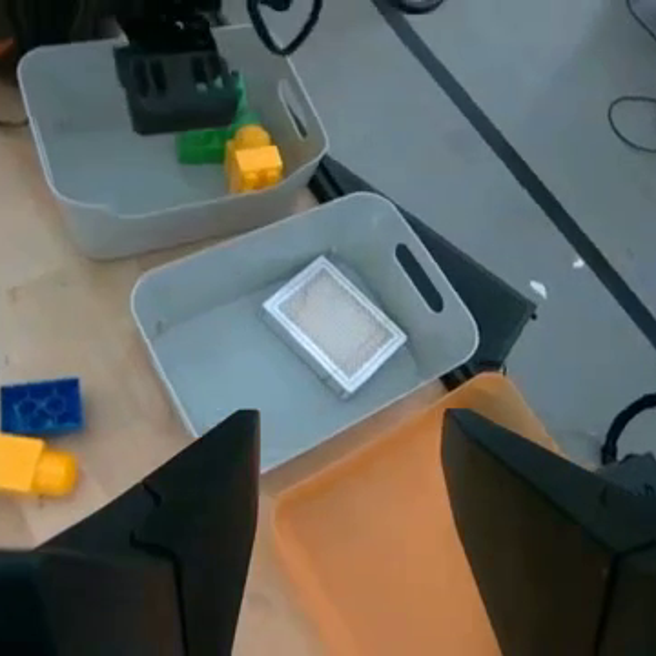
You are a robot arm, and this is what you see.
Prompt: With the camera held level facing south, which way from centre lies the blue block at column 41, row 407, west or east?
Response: east

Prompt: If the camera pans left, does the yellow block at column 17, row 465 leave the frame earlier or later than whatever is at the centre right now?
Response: later

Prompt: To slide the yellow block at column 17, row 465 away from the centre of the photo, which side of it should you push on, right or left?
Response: right

